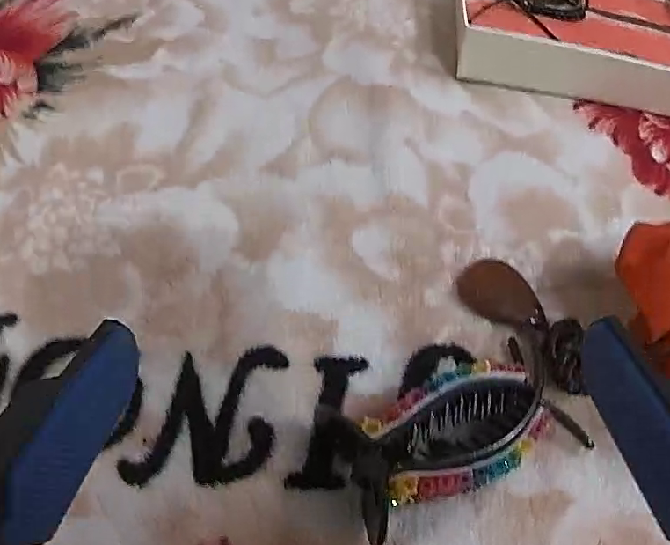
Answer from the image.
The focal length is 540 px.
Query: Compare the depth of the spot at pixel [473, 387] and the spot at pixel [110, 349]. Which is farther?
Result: The spot at pixel [473, 387].
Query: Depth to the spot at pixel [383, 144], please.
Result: 253 millimeters.
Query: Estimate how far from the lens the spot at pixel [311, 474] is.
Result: 165 millimeters.
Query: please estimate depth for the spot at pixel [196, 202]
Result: 230 millimeters.
